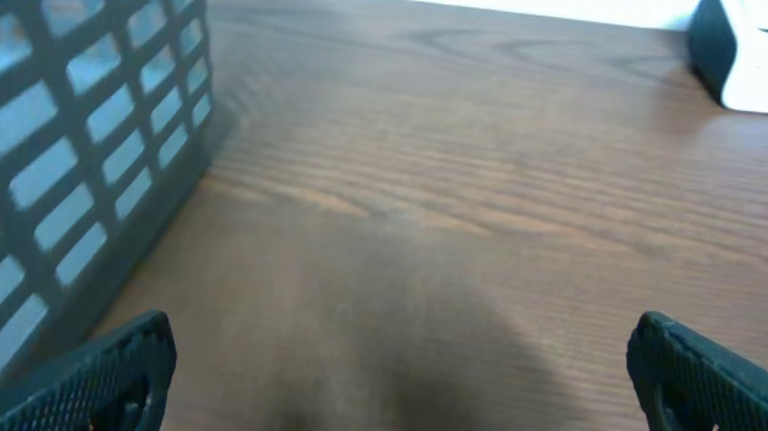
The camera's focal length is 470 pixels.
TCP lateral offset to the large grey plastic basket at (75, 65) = 0.113m to the left
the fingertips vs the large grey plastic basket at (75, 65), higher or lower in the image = lower
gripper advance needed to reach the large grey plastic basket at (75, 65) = 0.091m
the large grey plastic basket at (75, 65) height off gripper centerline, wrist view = 0.035m up
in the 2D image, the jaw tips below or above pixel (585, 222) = below
